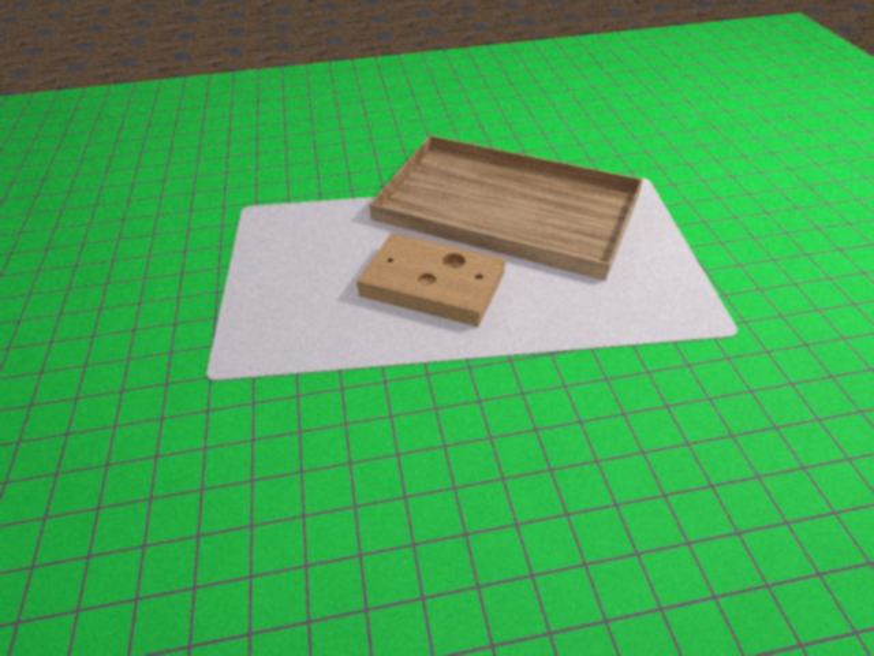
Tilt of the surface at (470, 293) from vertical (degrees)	90 degrees
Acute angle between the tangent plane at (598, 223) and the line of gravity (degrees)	90 degrees
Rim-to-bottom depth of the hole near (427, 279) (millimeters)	5 mm
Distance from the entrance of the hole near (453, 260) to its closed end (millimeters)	10 mm
